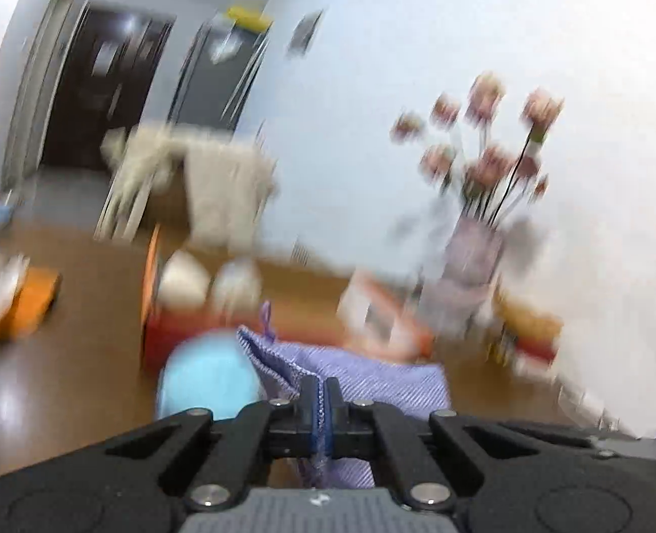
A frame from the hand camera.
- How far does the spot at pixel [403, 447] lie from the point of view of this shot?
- The spot at pixel [403, 447] sits about 75 mm away.
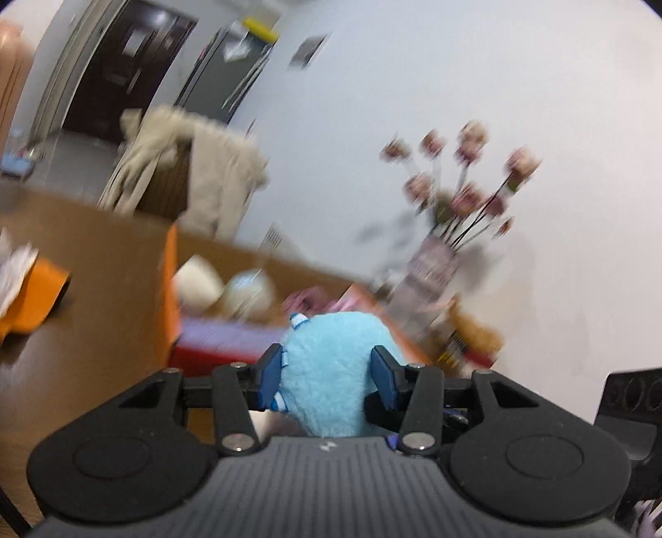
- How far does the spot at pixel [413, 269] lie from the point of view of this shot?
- The spot at pixel [413, 269] sits about 874 mm away.
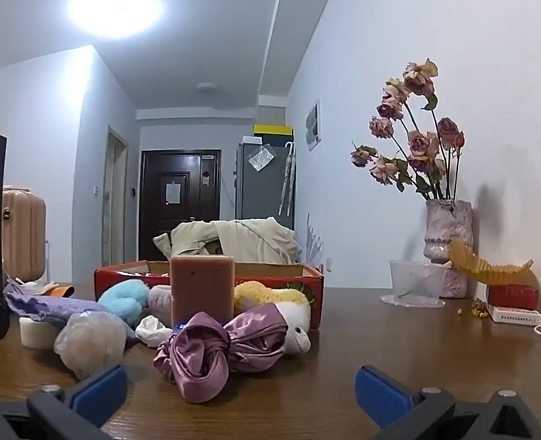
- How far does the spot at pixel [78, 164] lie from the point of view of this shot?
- The spot at pixel [78, 164] sits about 2792 mm away.
